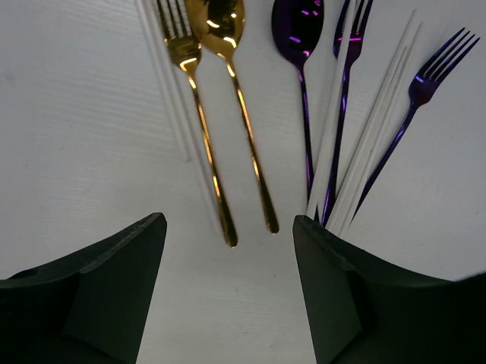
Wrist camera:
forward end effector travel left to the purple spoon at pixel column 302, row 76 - 13.3 centimetres
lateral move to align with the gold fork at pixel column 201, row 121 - left: 2.6 centimetres
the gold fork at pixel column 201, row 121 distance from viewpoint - 23.3 centimetres
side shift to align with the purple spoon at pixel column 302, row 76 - right: 5.4 centimetres
